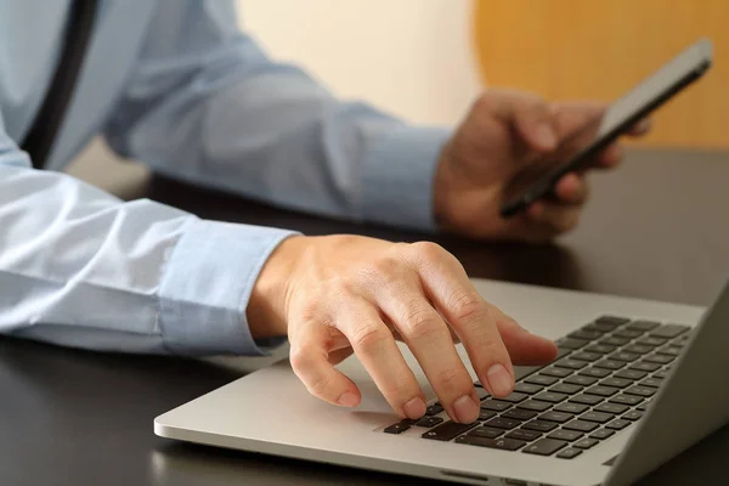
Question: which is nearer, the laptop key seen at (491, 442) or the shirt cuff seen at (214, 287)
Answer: laptop key

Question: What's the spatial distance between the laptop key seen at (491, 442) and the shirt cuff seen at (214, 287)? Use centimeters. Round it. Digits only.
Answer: 24

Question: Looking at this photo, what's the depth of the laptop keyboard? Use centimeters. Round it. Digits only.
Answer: 95

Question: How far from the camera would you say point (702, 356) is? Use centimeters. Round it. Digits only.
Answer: 79

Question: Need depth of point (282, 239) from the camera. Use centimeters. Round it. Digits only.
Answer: 104

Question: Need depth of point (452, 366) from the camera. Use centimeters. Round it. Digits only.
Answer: 90

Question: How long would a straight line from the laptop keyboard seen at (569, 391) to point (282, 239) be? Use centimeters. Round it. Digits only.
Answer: 21

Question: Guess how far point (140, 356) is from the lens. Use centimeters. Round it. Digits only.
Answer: 107

